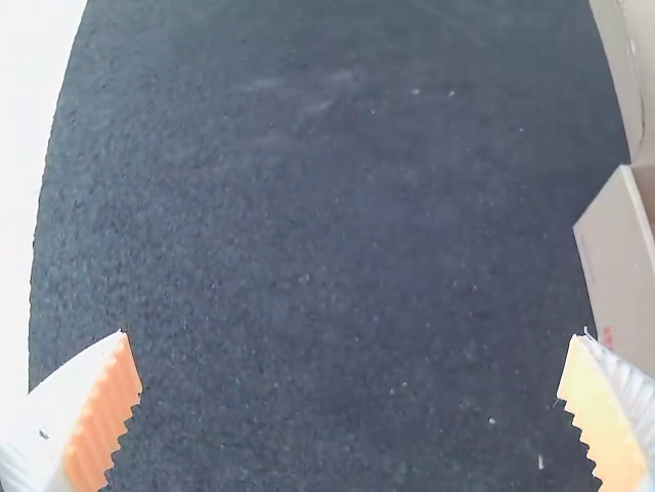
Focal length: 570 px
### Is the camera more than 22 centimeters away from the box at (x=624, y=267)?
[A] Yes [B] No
A

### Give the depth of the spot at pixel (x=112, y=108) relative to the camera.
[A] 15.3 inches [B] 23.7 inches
A

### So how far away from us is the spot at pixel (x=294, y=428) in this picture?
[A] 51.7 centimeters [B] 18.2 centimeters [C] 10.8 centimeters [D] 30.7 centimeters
D

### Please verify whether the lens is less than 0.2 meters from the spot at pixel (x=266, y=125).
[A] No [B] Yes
A

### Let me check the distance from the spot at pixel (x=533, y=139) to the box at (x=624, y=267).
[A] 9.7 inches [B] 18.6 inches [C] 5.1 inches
C

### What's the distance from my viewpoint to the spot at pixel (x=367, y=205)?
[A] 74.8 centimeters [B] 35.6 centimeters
B

